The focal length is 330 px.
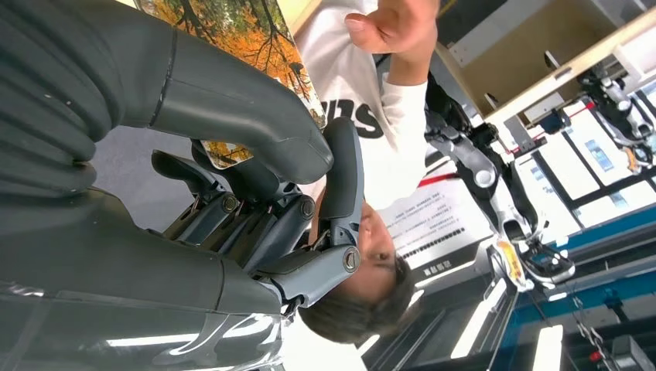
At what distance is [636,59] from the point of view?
6.769 feet

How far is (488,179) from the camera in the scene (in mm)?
1583

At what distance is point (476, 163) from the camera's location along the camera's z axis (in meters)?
1.601
